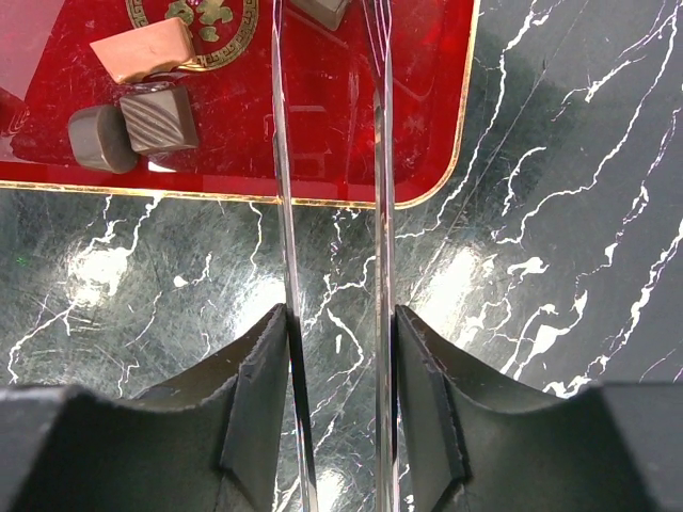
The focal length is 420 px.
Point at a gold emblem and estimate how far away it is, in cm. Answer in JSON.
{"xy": [226, 36], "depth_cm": 18.2}
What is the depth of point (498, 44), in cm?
19.8
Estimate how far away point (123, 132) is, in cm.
17.4
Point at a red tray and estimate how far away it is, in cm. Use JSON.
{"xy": [53, 77], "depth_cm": 17.8}
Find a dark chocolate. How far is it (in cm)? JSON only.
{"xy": [160, 123], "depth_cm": 17.5}
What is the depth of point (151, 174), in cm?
18.8
